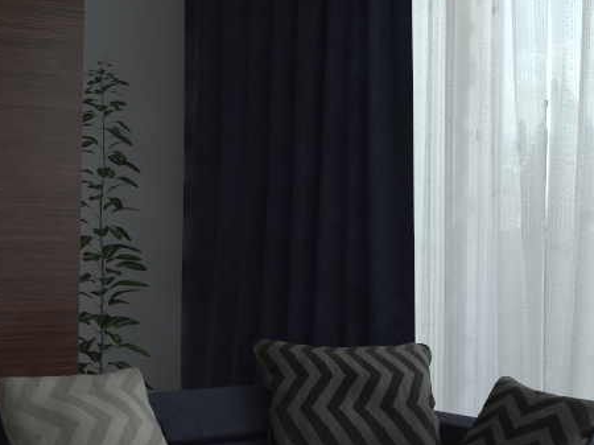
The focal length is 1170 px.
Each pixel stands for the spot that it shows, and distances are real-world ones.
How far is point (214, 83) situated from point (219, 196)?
0.55 metres

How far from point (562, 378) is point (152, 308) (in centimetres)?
229

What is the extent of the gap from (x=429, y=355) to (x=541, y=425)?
2.01ft

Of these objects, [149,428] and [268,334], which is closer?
[149,428]

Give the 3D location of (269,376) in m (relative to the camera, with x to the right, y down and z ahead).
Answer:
(-0.09, 0.49, 3.71)

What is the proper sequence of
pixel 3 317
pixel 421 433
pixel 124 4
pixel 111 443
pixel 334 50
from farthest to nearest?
1. pixel 124 4
2. pixel 334 50
3. pixel 3 317
4. pixel 421 433
5. pixel 111 443

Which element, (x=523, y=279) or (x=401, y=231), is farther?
(x=401, y=231)

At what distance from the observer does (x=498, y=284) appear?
4373 millimetres

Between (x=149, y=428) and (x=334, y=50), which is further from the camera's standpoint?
(x=334, y=50)

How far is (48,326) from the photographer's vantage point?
168 inches

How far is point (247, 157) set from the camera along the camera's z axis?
5.46 metres

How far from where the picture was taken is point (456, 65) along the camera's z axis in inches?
180

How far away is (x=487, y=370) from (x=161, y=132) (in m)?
2.19

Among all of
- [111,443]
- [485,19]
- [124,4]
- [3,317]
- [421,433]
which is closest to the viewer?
[111,443]

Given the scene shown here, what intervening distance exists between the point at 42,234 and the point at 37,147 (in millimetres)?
323

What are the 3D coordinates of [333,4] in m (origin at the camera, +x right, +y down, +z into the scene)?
(0.15, -0.93, 5.00)

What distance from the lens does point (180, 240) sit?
5899 millimetres

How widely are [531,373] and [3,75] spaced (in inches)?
86.3

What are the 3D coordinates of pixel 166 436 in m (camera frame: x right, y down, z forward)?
(-0.39, 0.64, 3.45)

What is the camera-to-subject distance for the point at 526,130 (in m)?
4.33

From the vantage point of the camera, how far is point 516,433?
132 inches

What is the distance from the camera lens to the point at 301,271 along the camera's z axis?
16.9 feet

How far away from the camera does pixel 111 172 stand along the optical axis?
4912mm
